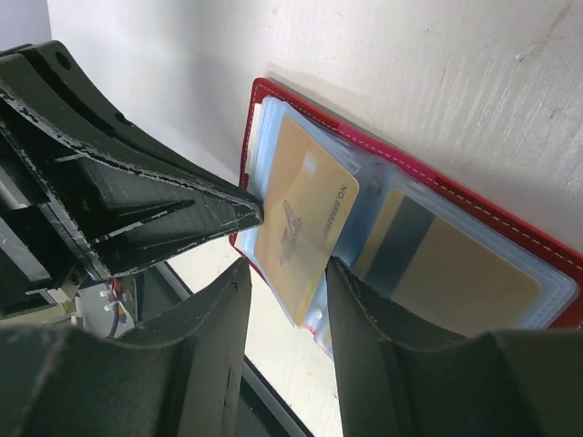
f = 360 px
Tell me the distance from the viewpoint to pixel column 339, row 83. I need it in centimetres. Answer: About 14.3 centimetres from the camera.
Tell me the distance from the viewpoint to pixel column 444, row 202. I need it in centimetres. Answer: About 11.8 centimetres from the camera.
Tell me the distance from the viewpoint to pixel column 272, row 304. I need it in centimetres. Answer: About 20.8 centimetres from the camera.
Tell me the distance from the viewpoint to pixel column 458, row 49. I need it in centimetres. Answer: About 10.7 centimetres from the camera.
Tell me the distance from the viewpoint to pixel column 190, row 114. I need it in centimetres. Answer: About 23.8 centimetres from the camera.
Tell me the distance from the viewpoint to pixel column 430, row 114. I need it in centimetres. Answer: About 11.8 centimetres from the camera.
